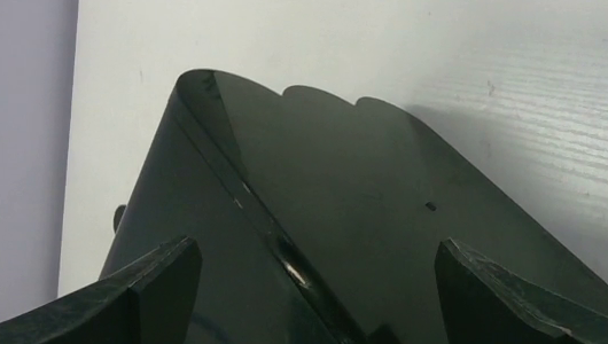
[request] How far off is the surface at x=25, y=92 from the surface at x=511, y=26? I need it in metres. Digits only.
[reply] 0.655
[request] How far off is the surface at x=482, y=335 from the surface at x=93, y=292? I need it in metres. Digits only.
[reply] 0.081
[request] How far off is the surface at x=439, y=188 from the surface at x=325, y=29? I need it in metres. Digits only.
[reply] 0.190
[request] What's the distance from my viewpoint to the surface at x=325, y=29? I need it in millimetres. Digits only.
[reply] 389
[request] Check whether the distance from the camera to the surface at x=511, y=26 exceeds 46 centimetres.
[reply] no
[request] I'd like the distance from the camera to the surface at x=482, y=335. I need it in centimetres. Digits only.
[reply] 10.4
